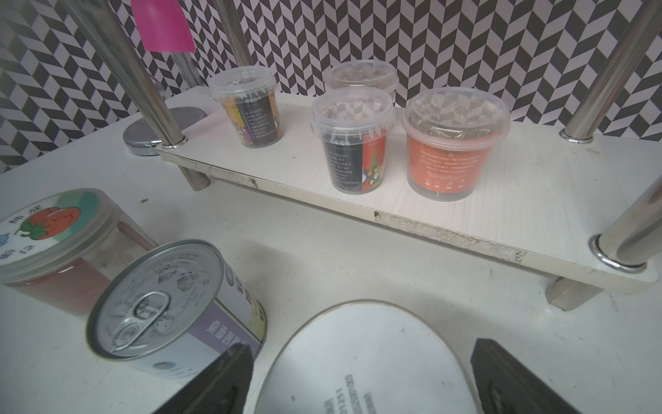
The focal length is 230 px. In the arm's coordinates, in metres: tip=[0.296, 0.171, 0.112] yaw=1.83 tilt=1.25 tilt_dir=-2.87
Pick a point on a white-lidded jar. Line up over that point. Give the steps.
White-lidded jar: at (361, 366)
Spot straight below the gripper: (360, 352)
Offset right in the picture: about 0.000 m
Offset up in the picture: about -0.005 m
Picture right, in the arm's axes = (cos(yaw), sin(yaw)) = (cos(1.83), sin(1.83)) = (-0.256, 0.967)
Picture up, in the arm's axes = (-sin(yaw), cos(yaw)) = (-0.967, -0.256)
Move = offset right * picture right + offset up * picture up = 0.000 * (-0.256, 0.967) + (-0.005) * (-0.967, -0.256) = (0.005, 0.001) m
New position = tip + move = (0.296, 0.171) + (0.005, 0.001) = (0.301, 0.172) m
Length of the move = sqrt(0.005^2 + 0.001^2) = 0.005 m
Already lined up (within 0.02 m)? 0.005 < 0.02, so yes
